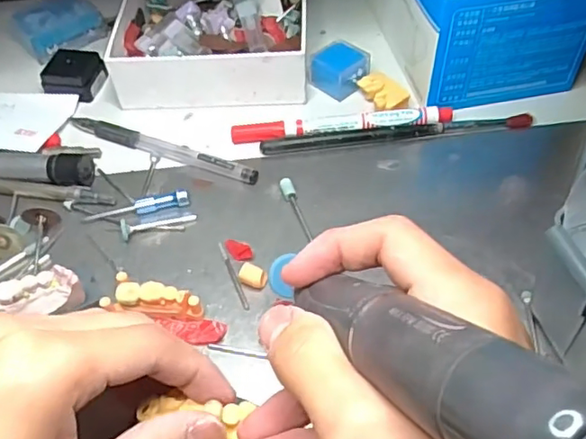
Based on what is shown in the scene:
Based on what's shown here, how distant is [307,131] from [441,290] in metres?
0.204

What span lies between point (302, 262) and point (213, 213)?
0.425 ft

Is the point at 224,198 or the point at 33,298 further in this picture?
the point at 224,198

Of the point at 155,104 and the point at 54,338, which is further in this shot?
the point at 155,104

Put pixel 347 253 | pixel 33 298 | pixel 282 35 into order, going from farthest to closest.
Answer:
pixel 282 35 → pixel 33 298 → pixel 347 253

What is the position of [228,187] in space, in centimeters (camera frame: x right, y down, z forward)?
(-3.8, -1.9, 33.4)

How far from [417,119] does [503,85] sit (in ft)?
0.198

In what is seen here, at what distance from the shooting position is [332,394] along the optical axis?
0.152 metres

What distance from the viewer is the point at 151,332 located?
195mm

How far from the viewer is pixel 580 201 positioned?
22.9 cm

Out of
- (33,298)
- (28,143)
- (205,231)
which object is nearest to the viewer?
(33,298)

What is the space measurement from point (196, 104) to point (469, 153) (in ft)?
0.583

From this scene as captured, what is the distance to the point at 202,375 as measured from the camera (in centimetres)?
20.7

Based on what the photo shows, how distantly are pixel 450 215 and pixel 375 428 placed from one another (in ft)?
0.635

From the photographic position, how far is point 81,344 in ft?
0.566

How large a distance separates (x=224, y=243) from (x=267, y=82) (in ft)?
0.391

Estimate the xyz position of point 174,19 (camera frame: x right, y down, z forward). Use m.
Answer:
(-0.080, -0.135, 0.389)

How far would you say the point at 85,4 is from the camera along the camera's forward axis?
43.1 centimetres

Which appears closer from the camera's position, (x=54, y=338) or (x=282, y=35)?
(x=54, y=338)

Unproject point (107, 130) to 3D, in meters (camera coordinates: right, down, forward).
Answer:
(-0.116, -0.056, 0.361)

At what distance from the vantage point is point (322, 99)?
0.383m

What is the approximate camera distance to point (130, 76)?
364mm

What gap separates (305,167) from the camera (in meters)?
0.340
